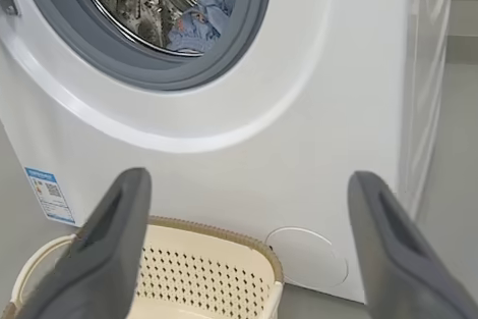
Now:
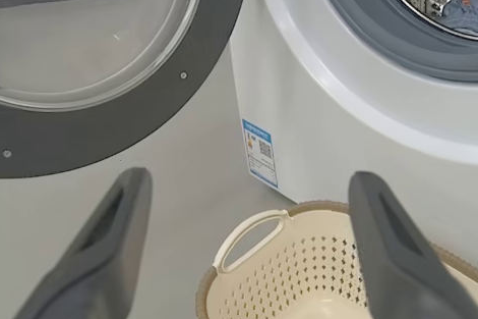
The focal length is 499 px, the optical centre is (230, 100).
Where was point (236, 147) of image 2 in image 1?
[27, 196]
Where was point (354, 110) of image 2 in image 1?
[112, 133]
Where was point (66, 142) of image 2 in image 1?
out of view
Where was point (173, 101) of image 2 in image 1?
out of view
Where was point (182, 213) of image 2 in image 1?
out of view
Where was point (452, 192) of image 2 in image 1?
[200, 178]
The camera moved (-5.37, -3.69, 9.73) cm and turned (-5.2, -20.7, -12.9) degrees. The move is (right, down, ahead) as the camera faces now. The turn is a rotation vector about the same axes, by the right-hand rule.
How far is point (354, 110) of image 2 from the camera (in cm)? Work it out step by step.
Same point in image 1: (112, 133)
Lens distortion: small
With the camera's turn undone = (112, 133) rotated by (5.2, 20.7, 12.9) degrees = (294, 81)
Shift in x = 294 - 354 = -60 px
Pixels from centre = 294 - 230 = 64 px
Depth = (focal length * move right - pixels from centre * move ahead) / shift = (499 * (-5.37) - 64 * 9.73) / (-60) = (-2679.63 - 622.72) / (-60) = -3302.35 / (-60) = 55.0 cm
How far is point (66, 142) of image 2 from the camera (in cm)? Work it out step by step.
Same point in image 1: out of view, so can't triangulate
Estimated depth ≈ 49.8 cm
